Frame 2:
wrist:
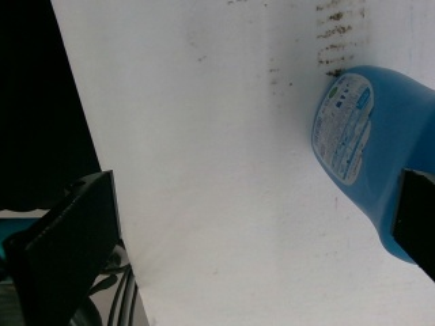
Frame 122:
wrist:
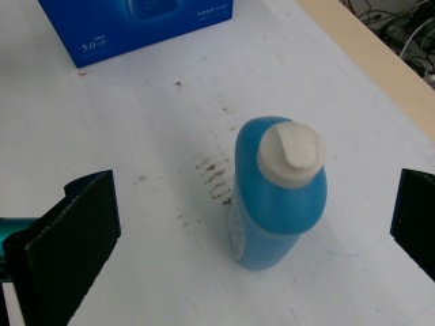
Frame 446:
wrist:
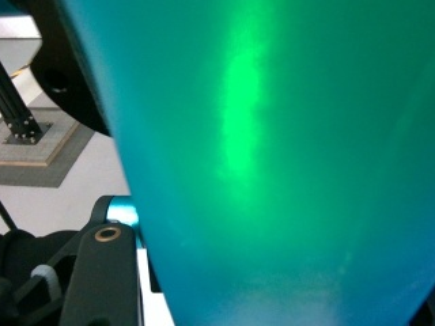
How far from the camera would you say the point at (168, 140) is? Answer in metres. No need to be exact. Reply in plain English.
About 0.05 metres from the camera.
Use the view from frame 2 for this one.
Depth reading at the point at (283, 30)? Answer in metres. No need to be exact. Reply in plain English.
Around 0.25 metres.
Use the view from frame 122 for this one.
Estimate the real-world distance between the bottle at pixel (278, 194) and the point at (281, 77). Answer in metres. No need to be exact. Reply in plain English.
Roughly 0.29 metres in a straight line.
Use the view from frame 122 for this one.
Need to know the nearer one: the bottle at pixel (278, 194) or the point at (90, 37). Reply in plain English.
The bottle at pixel (278, 194) is in front.
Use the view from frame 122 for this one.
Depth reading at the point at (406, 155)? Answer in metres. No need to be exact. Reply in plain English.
About 0.35 metres from the camera.
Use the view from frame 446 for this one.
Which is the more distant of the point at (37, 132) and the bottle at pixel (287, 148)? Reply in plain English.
The point at (37, 132) lies farther out.
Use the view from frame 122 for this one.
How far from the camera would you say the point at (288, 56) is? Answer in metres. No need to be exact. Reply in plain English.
The depth is 0.42 metres.
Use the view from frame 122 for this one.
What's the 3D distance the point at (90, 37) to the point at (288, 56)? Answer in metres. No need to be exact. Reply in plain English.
Just about 0.27 metres.
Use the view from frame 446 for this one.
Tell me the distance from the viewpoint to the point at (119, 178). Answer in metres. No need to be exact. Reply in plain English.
Estimated at 1.18 metres.
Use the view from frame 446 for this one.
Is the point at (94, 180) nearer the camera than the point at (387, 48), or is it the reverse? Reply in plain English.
The point at (387, 48), I think.
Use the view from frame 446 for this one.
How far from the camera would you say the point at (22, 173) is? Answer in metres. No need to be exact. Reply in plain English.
That's 1.27 metres.
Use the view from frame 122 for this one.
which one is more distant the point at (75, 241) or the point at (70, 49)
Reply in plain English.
The point at (70, 49) is farther.
